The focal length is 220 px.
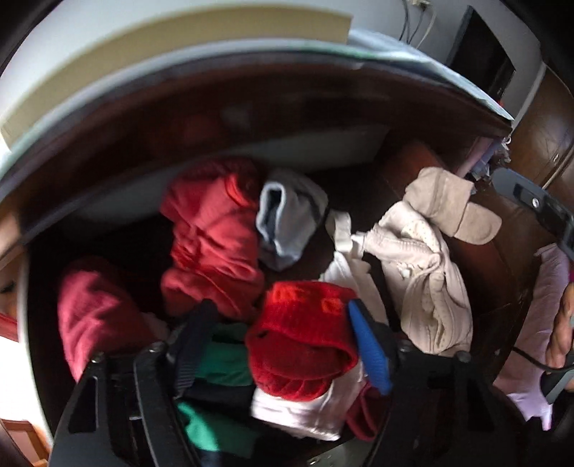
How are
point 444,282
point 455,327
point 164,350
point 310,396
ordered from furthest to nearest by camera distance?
point 444,282, point 455,327, point 310,396, point 164,350

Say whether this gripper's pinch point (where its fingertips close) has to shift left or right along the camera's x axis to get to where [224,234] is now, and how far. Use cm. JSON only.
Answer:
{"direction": "left", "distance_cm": 4.1}

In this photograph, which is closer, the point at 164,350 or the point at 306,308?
the point at 164,350

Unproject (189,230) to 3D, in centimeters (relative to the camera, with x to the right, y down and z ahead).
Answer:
(-7.3, -1.2, 16.6)

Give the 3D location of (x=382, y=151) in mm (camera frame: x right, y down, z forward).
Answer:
(131, -121, 242)

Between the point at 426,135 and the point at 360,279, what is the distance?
0.167 metres

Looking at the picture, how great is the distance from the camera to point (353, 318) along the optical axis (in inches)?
3.97

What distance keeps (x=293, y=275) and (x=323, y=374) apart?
4.14 inches

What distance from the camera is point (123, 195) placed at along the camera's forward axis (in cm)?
15.5

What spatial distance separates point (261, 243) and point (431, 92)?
0.189 meters

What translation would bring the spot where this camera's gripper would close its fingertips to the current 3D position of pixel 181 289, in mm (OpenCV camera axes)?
(-66, -6, 4)

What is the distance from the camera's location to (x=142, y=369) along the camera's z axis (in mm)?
56

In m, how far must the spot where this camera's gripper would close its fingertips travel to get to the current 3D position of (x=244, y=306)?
0.030

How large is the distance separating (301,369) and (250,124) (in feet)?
0.405

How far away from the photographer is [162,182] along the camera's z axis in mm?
164

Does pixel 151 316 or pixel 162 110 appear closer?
pixel 162 110

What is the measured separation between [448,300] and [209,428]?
0.188 m

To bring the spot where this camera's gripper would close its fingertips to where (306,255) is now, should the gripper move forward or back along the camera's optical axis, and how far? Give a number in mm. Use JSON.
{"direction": "forward", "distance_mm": 66}

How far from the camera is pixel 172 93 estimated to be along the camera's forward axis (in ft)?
0.220

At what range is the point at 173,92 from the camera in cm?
6.7

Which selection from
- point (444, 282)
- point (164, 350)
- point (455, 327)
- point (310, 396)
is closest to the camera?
point (164, 350)

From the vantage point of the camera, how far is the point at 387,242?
0.542ft

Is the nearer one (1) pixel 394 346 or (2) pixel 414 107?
(1) pixel 394 346

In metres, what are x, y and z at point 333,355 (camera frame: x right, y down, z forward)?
(0.026, 0.053, 0.095)

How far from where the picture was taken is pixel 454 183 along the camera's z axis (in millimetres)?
150

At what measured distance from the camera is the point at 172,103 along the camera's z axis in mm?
71

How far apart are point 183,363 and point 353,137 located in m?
0.246
